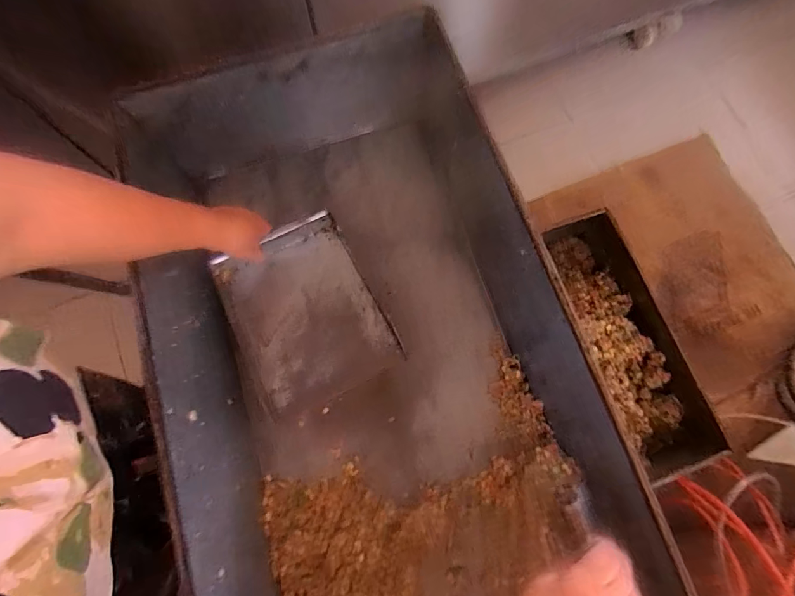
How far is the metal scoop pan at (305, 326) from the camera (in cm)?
62.0
